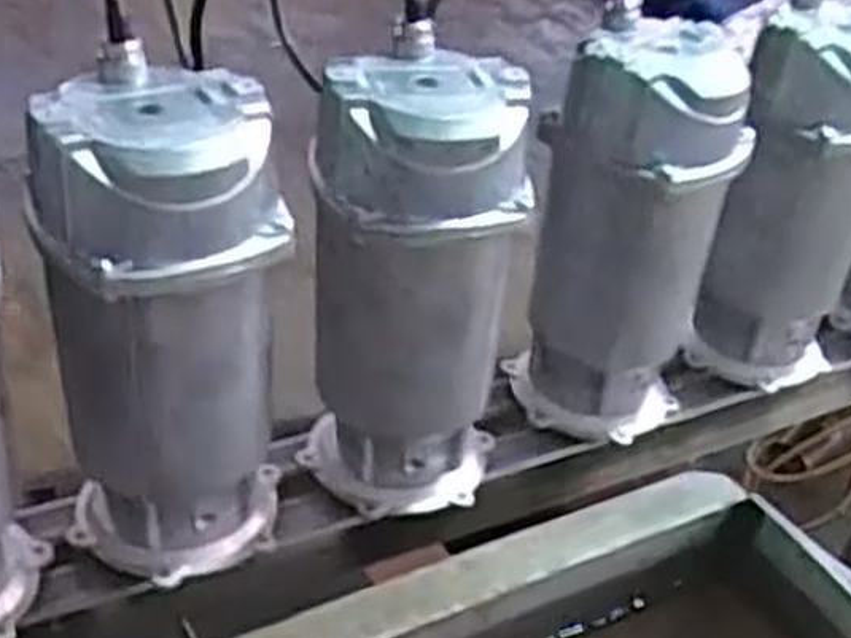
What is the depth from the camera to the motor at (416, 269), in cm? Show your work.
Edges: (425, 21), (413, 513)
True span across the view ≈ 31.9 cm
Apparent span = √((425 − 413)² + (513 − 21)²) = 492 px
Focal length ≈ 1190 px
Depth = focal length × true span ÷ apparent span = 1190 × 31.9 ÷ 492 = 77.2 cm
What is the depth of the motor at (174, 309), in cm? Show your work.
Edges: (133, 37), (212, 571)
True span across the view ≈ 31.8 cm
Apparent span = √((212 − 133)² + (571 − 37)²) = 540 px
Depth = focal length × true span ÷ apparent span = 1190 × 31.8 ÷ 540 = 70.1 cm
